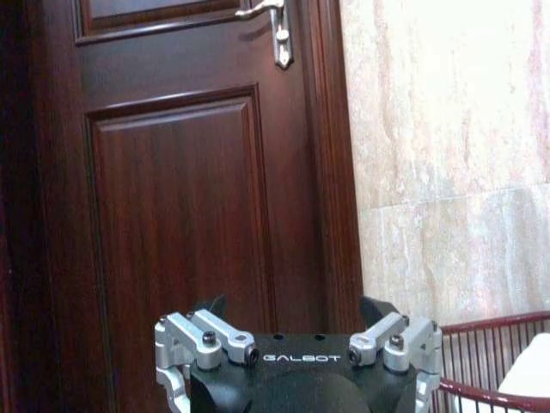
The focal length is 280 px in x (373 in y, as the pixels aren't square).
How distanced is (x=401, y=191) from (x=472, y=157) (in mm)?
154

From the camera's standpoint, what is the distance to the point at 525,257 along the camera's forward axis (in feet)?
1.88

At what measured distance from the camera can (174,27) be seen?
69.9 cm

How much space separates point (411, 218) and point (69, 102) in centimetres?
83.7

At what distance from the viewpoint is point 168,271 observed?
706 millimetres

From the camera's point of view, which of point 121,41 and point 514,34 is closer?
point 514,34

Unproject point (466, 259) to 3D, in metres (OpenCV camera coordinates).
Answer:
(0.393, 0.075, 0.581)

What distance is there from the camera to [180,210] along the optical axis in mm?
703

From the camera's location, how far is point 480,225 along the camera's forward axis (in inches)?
22.80

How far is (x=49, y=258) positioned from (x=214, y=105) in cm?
50.3

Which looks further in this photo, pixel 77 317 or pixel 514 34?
pixel 77 317

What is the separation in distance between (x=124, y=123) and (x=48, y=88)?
0.20 meters

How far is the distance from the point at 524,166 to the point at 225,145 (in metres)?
0.65

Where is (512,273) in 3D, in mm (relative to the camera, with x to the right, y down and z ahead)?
(485, 96, 575)

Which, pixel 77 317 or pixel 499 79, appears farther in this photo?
pixel 77 317

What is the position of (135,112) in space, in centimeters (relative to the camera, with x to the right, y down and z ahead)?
(-35.5, -18.5, 70.1)

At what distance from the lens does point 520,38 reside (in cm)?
58.0

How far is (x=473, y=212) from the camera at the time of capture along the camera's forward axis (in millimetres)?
580

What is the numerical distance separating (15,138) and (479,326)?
106.0 centimetres

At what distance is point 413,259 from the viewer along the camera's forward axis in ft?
1.93

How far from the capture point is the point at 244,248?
0.70 meters
